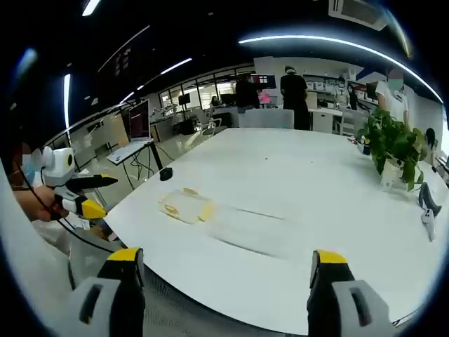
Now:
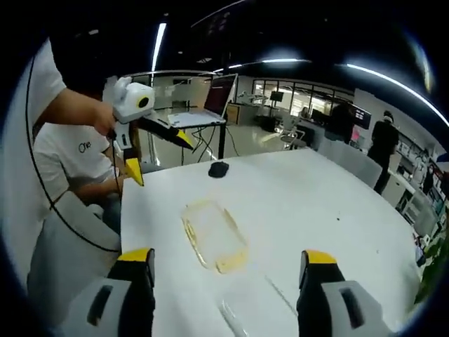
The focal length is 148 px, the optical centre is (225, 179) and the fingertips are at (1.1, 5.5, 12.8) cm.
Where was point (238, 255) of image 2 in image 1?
[208, 207]
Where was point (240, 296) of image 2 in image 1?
[225, 225]
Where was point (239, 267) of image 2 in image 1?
[214, 212]
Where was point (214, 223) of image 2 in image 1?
[182, 200]
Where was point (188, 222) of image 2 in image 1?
[167, 206]
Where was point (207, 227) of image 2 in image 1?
[179, 204]
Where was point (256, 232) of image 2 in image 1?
[212, 191]
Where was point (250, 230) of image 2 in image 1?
[208, 192]
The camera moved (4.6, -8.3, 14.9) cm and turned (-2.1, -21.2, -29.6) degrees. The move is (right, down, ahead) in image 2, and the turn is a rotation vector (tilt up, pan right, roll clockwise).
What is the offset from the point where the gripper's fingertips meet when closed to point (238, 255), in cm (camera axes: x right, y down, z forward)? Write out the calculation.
Match in image 1: (208, 207)
Lens distortion: too large to triangulate
Depth by eye ≈ 27.7 cm
Right of the camera ≈ 2.8 cm
Down from the camera ≈ 15.8 cm
From the fingertips = (right, down, depth) - fingertips = (2.8, 15.8, 27.7) - (1.1, 5.5, 12.8) = (1.7, 10.3, 14.9) cm
Between the fingers? no
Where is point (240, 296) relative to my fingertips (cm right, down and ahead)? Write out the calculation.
Match in image 1: (225, 225)
Lens distortion: too large to triangulate
Depth by eye ≈ 20.0 cm
Right of the camera ≈ 2.8 cm
Down from the camera ≈ 20.8 cm
From the fingertips = (right, down, depth) - fingertips = (2.8, 20.8, 20.0) - (1.1, 5.5, 12.8) = (1.7, 15.3, 7.2) cm
Between the fingers? no
